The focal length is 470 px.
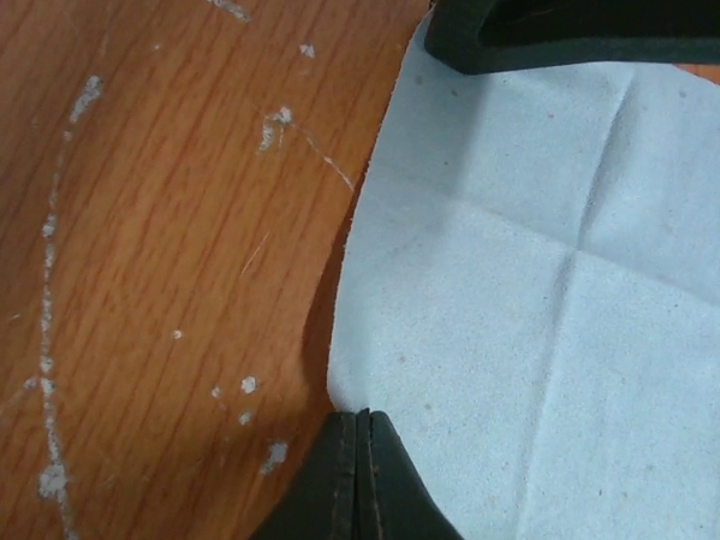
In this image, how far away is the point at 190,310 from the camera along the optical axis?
3.64 inches

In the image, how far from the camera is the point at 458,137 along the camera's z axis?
111mm

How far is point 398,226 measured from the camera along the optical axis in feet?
0.344

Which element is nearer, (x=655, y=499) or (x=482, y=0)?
(x=482, y=0)

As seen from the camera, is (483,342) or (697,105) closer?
(483,342)

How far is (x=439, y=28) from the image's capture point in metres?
0.099

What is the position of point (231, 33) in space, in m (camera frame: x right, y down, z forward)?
(-0.028, -0.051, 0.100)

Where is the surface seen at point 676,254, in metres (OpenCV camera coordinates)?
(0.082, -0.004, 0.123)

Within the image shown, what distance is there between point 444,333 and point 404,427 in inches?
0.86

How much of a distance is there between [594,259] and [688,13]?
56mm

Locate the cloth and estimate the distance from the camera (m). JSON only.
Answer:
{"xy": [531, 292], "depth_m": 0.111}

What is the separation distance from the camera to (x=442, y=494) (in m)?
0.101

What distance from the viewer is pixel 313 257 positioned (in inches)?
3.94

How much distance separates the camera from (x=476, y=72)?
110 millimetres

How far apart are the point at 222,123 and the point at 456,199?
54 millimetres

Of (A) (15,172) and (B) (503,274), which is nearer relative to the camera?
(A) (15,172)

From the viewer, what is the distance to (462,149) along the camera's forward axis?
111 millimetres

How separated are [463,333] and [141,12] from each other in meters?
0.097
